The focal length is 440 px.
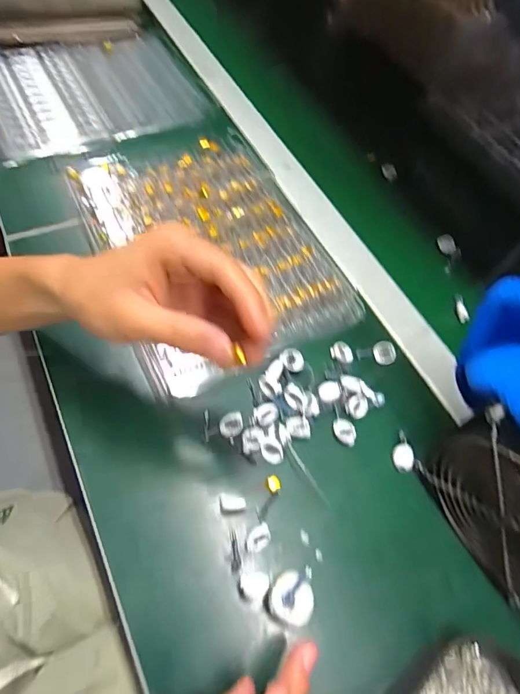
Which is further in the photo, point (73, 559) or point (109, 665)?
point (73, 559)

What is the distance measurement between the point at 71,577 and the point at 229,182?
437 mm

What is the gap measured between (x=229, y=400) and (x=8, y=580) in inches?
11.27

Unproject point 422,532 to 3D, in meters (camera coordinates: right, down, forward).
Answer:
(0.124, 0.141, 0.336)

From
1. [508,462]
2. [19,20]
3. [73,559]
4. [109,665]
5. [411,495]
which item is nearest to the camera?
[508,462]

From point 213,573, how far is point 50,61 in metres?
0.61

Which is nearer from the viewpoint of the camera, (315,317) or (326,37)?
(315,317)

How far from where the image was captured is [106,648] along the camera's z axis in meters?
0.41

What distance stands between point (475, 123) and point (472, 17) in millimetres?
142

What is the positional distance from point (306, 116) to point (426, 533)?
950mm

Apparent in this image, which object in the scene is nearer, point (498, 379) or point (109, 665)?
point (498, 379)

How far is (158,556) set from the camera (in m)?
0.31

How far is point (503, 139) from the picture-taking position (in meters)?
0.57

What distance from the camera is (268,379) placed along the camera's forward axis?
370 millimetres

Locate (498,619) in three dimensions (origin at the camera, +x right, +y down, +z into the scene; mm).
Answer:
(164, 188, 305)

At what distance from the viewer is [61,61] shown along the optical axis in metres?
0.55

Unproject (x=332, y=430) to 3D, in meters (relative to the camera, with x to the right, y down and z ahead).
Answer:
(0.060, 0.068, 0.363)

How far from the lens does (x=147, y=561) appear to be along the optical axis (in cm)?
30.7

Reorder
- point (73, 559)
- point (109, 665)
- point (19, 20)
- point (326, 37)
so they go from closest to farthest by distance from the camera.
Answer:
point (109, 665), point (73, 559), point (19, 20), point (326, 37)

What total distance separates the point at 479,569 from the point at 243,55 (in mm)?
980

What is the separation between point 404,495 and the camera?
0.34 meters

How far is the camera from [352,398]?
0.37 metres

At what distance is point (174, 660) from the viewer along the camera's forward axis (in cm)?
27.6
